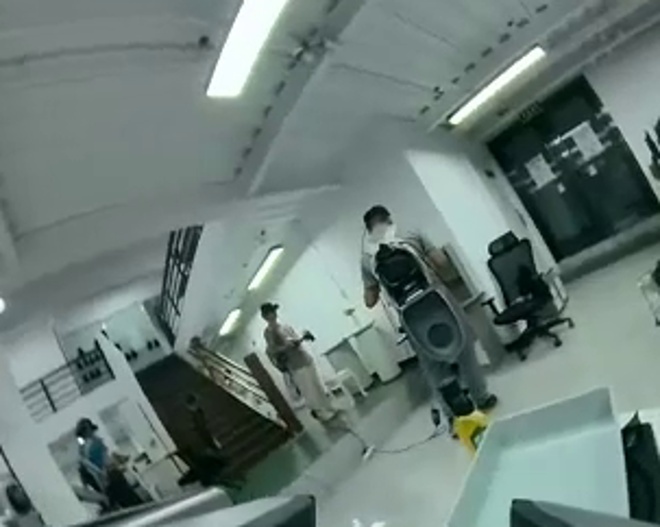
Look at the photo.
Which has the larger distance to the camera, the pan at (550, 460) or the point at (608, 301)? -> point at (608, 301)
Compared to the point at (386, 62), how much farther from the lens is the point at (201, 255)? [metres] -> 1.73
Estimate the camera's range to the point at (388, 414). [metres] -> 2.86
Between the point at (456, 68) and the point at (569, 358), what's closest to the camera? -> point at (569, 358)
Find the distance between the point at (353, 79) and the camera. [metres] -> 2.72
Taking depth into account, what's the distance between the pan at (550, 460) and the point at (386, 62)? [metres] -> 3.07
